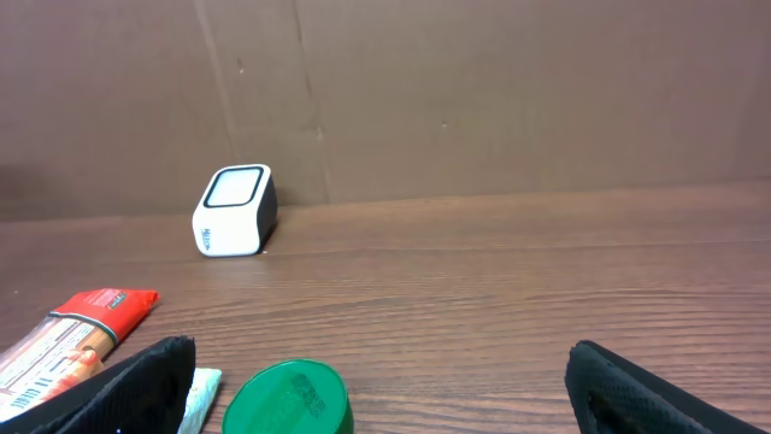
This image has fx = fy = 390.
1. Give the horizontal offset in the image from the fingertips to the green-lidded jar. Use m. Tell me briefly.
Should be 0.049 m left.
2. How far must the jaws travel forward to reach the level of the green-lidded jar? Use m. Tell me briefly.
Estimated 0.075 m.
